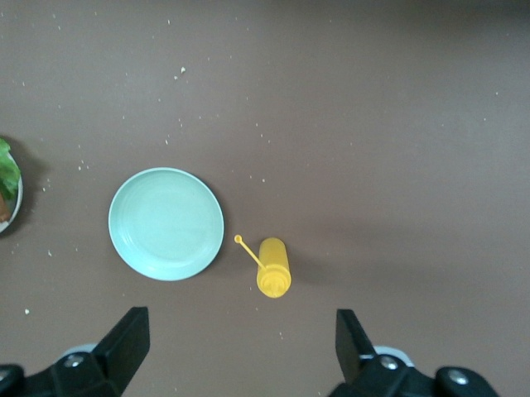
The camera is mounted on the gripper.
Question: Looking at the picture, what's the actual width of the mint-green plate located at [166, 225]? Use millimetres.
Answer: 198 mm.

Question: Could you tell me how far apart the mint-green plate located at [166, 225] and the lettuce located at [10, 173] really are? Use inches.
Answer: 10.8 in.

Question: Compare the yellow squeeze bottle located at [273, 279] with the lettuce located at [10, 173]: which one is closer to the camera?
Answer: The yellow squeeze bottle.

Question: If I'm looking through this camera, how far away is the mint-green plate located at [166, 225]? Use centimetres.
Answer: 57.2 cm.

